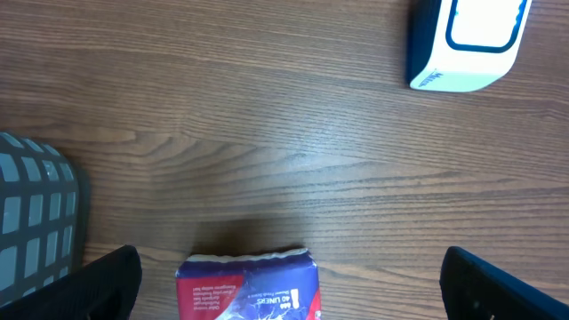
Can you tell how much farther the camera is from point (224, 86) than from point (112, 278)? [mm] Tell me briefly.
245 millimetres farther.
camera to point (445, 240) longer than camera to point (517, 28)? (yes/no)
yes
Taking depth into account, what's the distance between point (445, 240) and point (112, 278)? [mm] Answer in a sentence.
They're about 357 millimetres apart.
Point (157, 20) is less than 600 millimetres from camera, true? (yes/no)
yes
Compute the norm of the vector from point (157, 20) to point (84, 114). [mm] Tell me briefly.
roughly 132 millimetres
Estimate the camera's range to point (92, 288). [mm] Tell me briefly.
73 millimetres, roughly.
